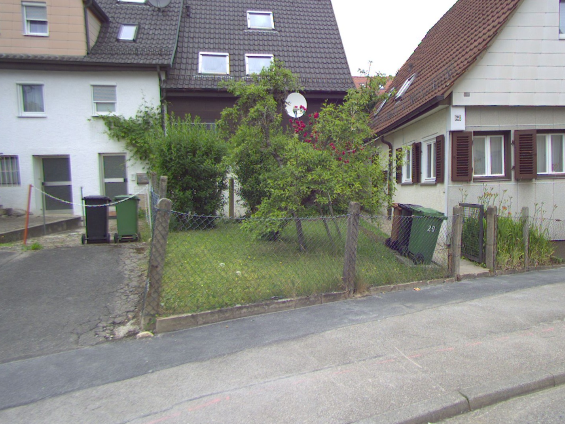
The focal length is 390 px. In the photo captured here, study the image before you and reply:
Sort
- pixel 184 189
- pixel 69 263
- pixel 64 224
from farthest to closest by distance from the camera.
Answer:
pixel 64 224 → pixel 184 189 → pixel 69 263

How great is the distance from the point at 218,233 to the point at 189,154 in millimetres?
1846

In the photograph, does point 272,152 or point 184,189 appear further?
point 184,189

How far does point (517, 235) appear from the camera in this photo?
7.32 meters

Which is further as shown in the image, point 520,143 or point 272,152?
point 520,143

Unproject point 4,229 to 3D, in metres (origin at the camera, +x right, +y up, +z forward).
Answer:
(-5.59, -0.34, 8.46)

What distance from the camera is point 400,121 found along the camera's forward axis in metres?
10.8

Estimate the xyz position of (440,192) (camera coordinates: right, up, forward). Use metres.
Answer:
(3.59, 0.43, 8.54)

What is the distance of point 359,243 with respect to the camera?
25.4ft

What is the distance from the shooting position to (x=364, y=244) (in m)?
7.60

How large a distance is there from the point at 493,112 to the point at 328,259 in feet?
17.3

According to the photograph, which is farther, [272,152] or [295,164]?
[272,152]

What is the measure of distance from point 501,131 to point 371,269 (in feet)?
16.6

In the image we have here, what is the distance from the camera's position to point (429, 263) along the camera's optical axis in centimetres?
636

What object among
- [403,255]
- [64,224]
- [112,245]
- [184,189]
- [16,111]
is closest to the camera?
[403,255]

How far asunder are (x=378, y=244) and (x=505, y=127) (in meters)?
4.01

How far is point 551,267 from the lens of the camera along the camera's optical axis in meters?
7.60

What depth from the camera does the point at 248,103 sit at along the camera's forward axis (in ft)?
21.4

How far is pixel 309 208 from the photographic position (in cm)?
1338

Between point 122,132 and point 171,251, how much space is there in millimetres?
9462

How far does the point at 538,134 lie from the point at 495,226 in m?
3.29

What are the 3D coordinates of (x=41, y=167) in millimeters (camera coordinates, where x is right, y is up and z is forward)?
(-8509, 1528, 14670)

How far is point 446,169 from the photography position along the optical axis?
831 centimetres
